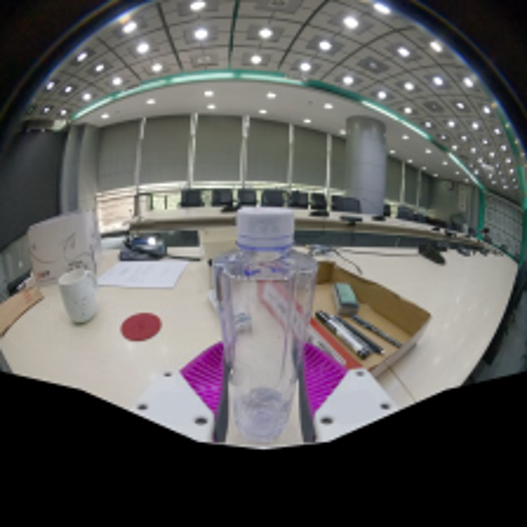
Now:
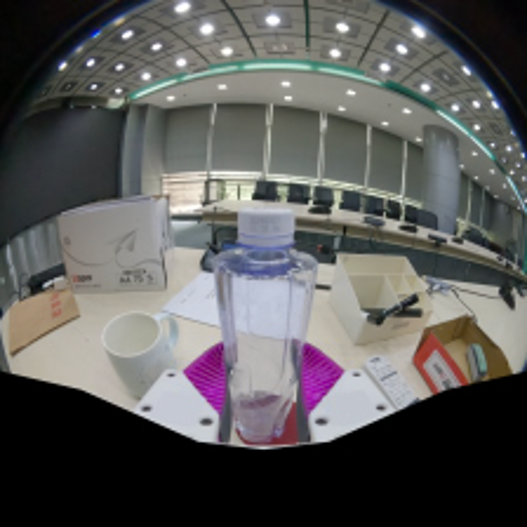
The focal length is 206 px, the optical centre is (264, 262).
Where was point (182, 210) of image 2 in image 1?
[116, 226]
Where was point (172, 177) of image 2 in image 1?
[105, 195]
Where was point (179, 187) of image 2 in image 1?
[112, 204]
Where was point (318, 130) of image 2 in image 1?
[241, 134]
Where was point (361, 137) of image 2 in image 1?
[283, 136]
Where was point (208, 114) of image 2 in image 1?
[137, 128]
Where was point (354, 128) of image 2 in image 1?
[276, 128]
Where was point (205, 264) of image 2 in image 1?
[123, 256]
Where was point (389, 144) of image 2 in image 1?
[312, 140]
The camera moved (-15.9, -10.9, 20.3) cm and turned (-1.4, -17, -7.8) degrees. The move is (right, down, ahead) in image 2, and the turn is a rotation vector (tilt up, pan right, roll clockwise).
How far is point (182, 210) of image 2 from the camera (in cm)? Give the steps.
In image 1: (116, 226)
Lens distortion: too large to triangulate
Depth ≈ 493.5 cm
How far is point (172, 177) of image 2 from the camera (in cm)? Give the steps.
In image 1: (105, 195)
Lens distortion: too large to triangulate
Depth ≈ 459.7 cm
